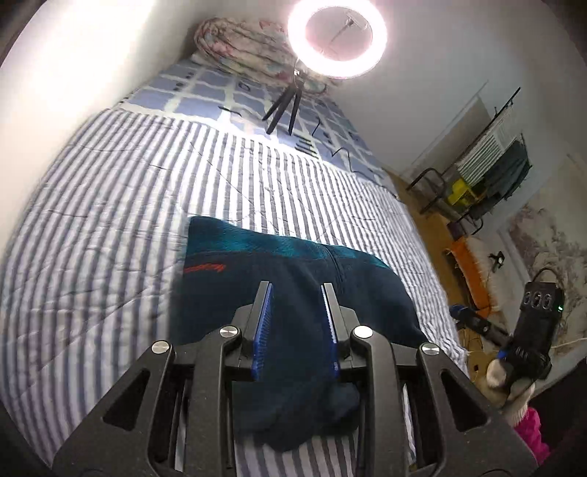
distance from camera to pixel (483,269)?
approximately 4.1 ft
What depth does the camera see pixel (453,94) at?
approximately 4.3 ft
Give the pixel coordinates of a striped bed cover.
(110,220)
